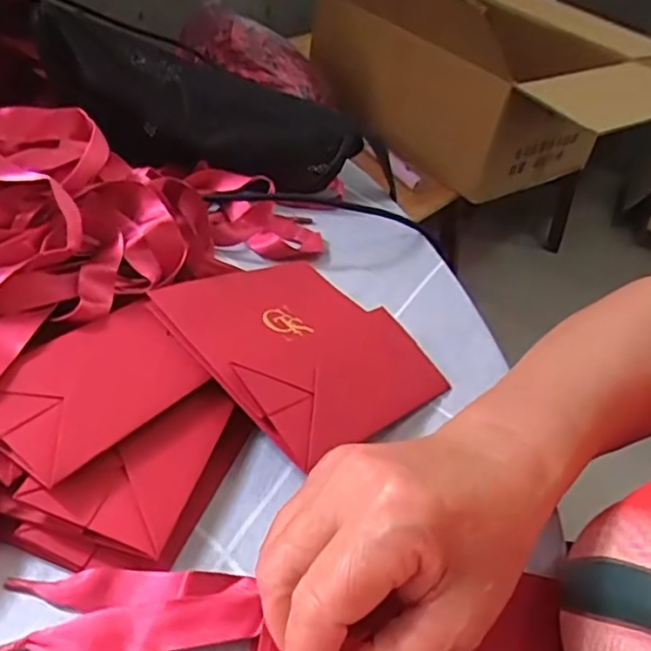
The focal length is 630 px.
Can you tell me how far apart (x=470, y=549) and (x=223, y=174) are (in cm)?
39.6

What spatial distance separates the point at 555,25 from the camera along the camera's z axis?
6.674 ft

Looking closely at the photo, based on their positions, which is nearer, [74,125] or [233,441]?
[233,441]

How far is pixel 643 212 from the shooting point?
257.3cm

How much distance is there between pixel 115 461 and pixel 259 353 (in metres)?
0.096

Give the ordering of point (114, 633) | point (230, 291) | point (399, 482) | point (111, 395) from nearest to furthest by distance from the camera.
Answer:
1. point (399, 482)
2. point (114, 633)
3. point (111, 395)
4. point (230, 291)

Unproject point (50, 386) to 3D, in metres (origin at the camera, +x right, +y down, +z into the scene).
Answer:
(-0.134, 0.030, 0.299)

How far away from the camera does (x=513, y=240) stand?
2299 millimetres

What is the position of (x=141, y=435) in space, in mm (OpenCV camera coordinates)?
(-91, 54, 304)

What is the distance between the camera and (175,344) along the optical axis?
0.344 metres

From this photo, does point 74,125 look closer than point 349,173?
Yes

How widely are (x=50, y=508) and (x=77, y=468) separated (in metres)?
0.020

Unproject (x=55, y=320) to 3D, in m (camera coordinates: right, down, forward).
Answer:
(-0.145, -0.003, 0.333)

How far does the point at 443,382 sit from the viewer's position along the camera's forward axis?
0.407m

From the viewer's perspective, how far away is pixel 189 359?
0.338 metres

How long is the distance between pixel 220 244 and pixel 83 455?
0.247 metres

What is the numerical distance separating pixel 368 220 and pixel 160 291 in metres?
0.234

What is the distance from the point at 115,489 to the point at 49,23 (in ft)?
1.279

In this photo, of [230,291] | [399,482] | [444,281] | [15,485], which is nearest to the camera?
[399,482]

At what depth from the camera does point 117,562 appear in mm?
274

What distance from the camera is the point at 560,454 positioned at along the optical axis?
25.8 centimetres

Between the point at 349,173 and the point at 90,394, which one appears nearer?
the point at 90,394

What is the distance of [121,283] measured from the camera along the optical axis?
365 mm
